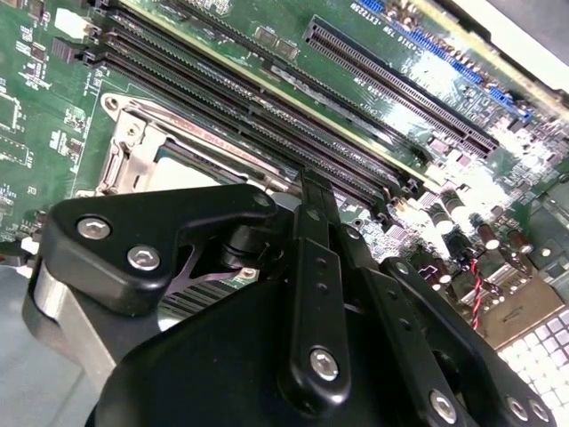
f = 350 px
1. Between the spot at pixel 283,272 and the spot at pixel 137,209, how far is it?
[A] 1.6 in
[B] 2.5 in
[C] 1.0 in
[A]
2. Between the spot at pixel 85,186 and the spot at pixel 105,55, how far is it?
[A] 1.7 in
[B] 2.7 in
[B]
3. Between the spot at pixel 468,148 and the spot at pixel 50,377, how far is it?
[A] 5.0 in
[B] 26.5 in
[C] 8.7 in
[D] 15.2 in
[C]
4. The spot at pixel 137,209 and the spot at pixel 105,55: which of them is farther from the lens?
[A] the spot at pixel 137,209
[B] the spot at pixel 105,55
[B]
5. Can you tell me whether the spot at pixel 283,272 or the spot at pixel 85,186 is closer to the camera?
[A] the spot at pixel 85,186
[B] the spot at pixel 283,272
[B]
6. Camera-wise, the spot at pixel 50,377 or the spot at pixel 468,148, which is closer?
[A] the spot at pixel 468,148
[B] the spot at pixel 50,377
[A]
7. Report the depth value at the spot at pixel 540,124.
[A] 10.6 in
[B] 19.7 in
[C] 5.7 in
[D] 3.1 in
[C]
